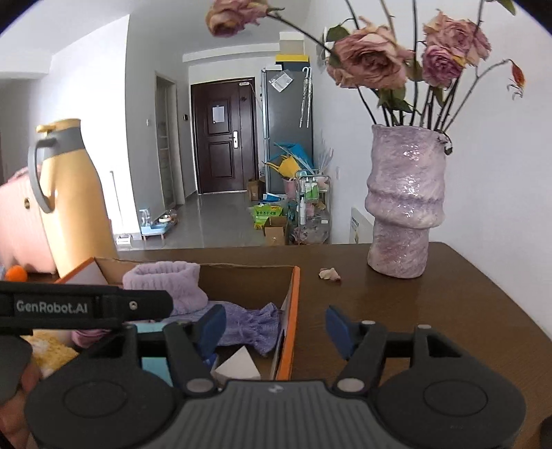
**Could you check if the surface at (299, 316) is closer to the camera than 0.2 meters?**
no

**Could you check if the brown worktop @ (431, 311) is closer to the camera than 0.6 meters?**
yes

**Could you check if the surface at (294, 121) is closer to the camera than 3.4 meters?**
yes

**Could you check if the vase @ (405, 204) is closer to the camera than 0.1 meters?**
no

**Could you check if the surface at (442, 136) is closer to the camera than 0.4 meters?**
yes

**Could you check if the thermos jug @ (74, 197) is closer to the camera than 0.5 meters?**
yes

